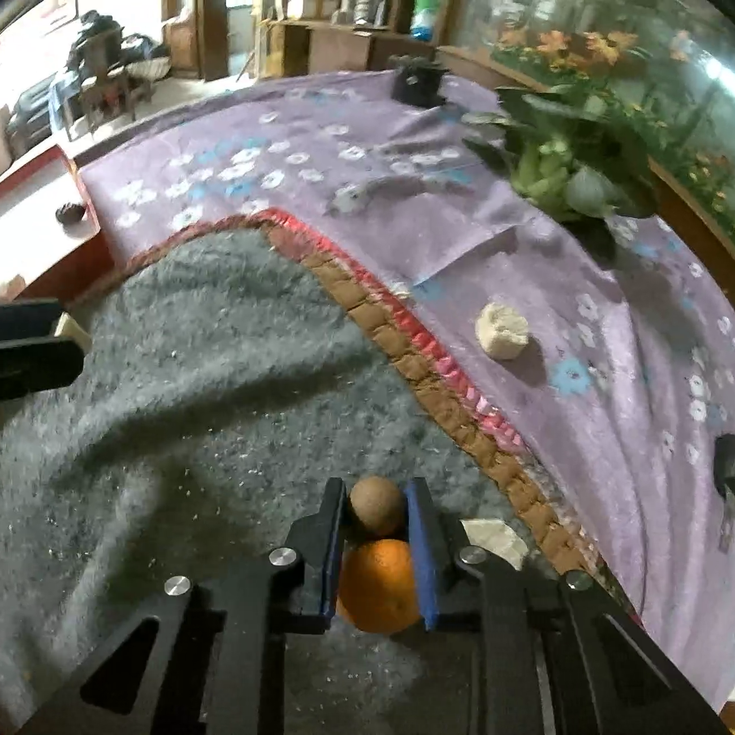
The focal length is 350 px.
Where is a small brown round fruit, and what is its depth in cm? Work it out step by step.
Pixel: (380, 506)
Opposite edges: (359, 480), (397, 529)
Size in the image = sqrt((397 - 359)**2 + (529 - 480)**2) = 62 px
True size ~ 2.1 cm
Depth = focal length * true size / size in the image = 350 * 2.1 / 62 = 11.9 cm
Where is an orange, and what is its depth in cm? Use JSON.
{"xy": [376, 588], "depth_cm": 9.4}
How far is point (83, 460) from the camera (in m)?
0.110
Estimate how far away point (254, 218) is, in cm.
17.0
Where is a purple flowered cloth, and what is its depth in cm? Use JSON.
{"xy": [640, 363], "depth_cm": 17.5}
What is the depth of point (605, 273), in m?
0.191
